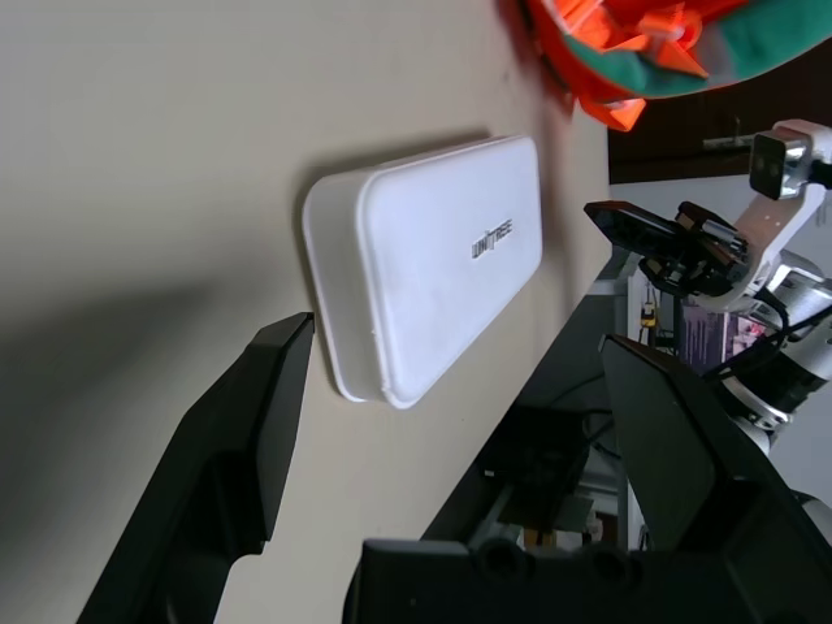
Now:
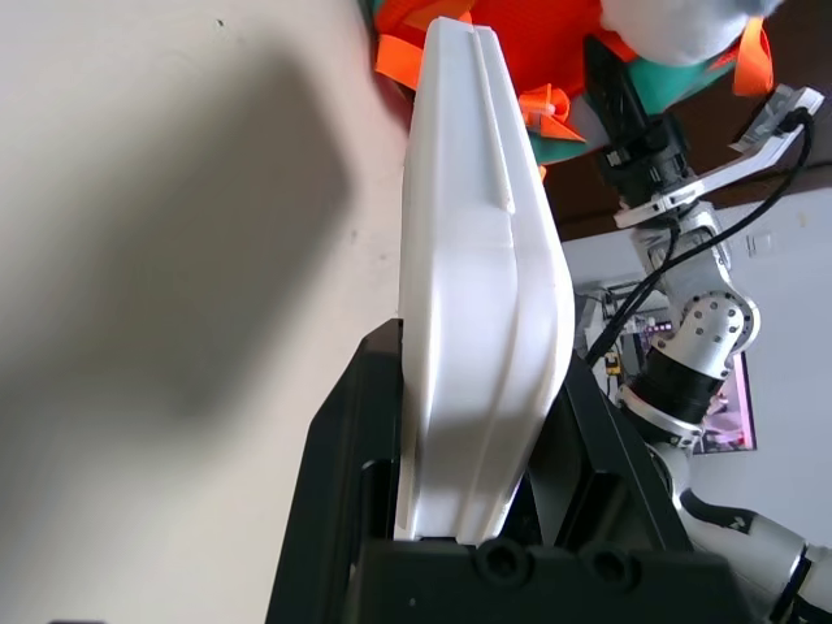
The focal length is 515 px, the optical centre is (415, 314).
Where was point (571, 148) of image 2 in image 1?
[688, 84]
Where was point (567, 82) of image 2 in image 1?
[706, 4]
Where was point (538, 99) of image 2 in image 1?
[666, 20]
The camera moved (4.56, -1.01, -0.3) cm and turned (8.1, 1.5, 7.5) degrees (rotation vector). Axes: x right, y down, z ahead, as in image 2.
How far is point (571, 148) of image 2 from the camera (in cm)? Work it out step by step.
Match in image 1: (688, 84)
Lens distortion: small
Corrected for the turn = (688, 84) rotated by (-8.1, -1.5, -7.5) degrees = (631, 139)
Parallax in x = 631 − 571 = 60 px
Pixels from centre = 631 − 415 = 216 px
Depth = (focal length × move right − pixels from centre × move ahead) ÷ parallax = (515 × 4.56 − 216 × (-0.3)) ÷ 60 = (2348.4 − (-64.8)) ÷ 60 = 2413.2 ÷ 60 = 40.2 cm
